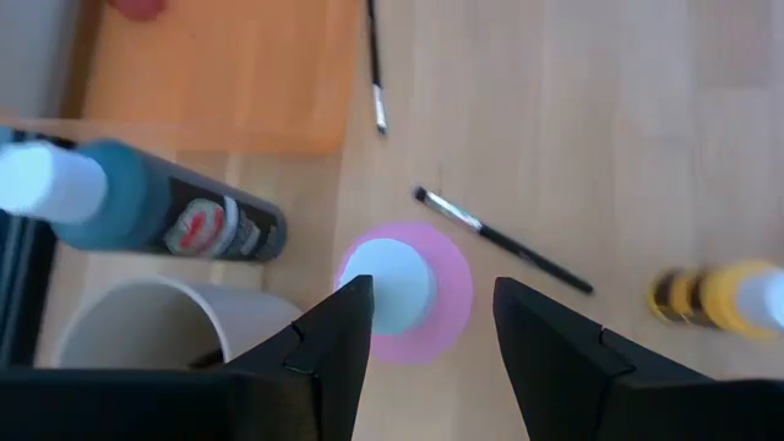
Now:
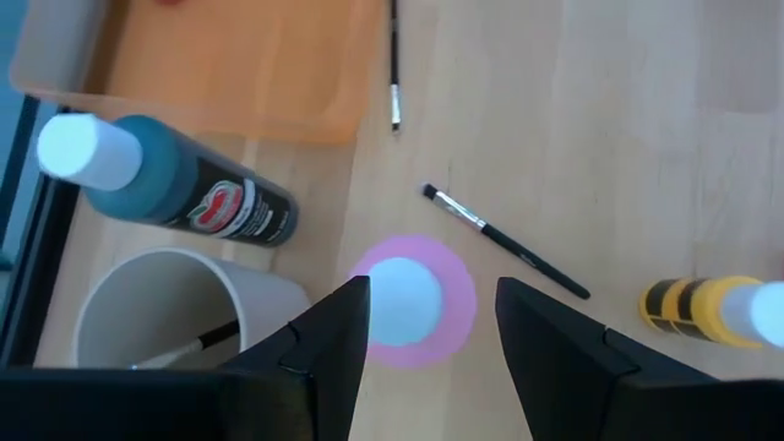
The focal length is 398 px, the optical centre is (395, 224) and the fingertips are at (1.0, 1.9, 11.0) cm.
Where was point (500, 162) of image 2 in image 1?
[492, 158]
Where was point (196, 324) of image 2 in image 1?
[181, 352]
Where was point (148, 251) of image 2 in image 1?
[124, 284]
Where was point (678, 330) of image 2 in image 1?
[688, 320]
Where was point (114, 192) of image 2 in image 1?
[80, 224]
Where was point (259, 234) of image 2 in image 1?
[247, 252]
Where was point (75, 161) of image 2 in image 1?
[30, 195]
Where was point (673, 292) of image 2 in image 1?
[680, 282]
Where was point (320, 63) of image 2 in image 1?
[299, 70]
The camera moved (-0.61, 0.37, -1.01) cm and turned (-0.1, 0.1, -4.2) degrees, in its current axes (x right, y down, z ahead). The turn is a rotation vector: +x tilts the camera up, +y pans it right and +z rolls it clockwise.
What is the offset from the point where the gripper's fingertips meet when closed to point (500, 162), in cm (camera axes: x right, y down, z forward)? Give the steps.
Same point in image 1: (492, 158)
Lens distortion: small
With the camera's turn undone = (492, 158) rotated by (0.1, -0.1, 4.2) degrees = (496, 165)
Disparity in x = 496 - 500 = -4 px, too small to triangulate
Depth by eye ≈ 28.6 cm
Right of the camera = (x - centre x) * depth / focal length = (500 - 395) * 28.6 / 398 = 7.5 cm
Down from the camera = (y - centre y) * depth / focal length = (162 - 224) * 28.6 / 398 = -4.5 cm
Offset = (right, down, depth) - fingertips = (7.5, -4.5, 28.6) - (1.0, 1.9, 11.0) = (6.5, -6.4, 17.6) cm
Between the fingers? no
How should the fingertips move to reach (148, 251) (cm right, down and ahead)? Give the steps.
Same point in image 1: (124, 284)
Lens distortion: small
With the camera's turn undone = (124, 284) rotated by (0.1, -0.1, 4.2) degrees = (119, 263)
Disparity in x = 119 - 148 = -29 px
Pixels from centre = 119 - 395 = -276 px
Depth = (focal length * move right - pixels from centre * move ahead) / disparity = (398 * (-0.61) - (-276) * (-1.01)) / (-29) = (-242.78 - 278.76) / (-29) = -521.54 / (-29) = 18.0 cm
Right of the camera = (x - centre x) * depth / focal length = (148 - 395) * 18.0 / 398 = -11.2 cm
Down from the camera = (y - centre y) * depth / focal length = (251 - 224) * 18.0 / 398 = 1.2 cm
Offset = (right, down, depth) - fingertips = (-11.2, 1.2, 18.0) - (1.0, 1.9, 11.0) = (-12.2, -0.7, 7.0) cm
Between the fingers? no
